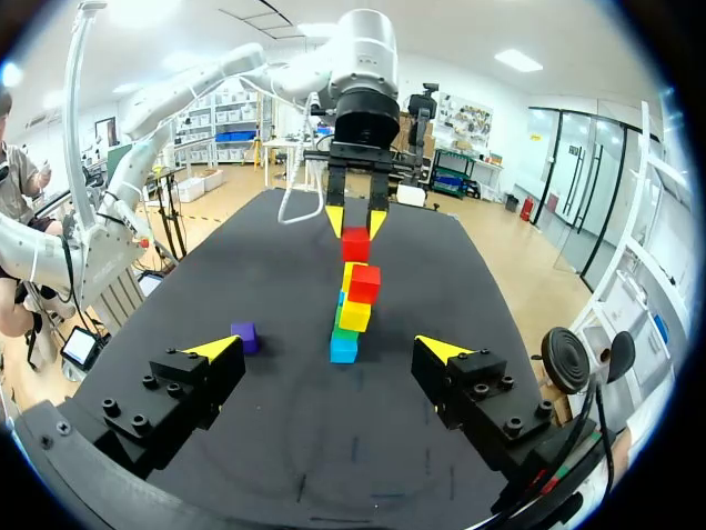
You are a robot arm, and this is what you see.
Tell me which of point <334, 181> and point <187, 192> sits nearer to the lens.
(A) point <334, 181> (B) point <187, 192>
(A) point <334, 181>
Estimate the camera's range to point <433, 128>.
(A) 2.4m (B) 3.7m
(B) 3.7m
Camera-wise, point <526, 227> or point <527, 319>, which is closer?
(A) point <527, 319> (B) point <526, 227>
(A) point <527, 319>
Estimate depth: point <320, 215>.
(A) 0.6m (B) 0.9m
(A) 0.6m
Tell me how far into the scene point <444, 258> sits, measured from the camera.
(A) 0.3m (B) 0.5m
(B) 0.5m
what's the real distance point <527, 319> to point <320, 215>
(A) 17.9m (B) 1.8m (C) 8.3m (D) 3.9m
(B) 1.8m
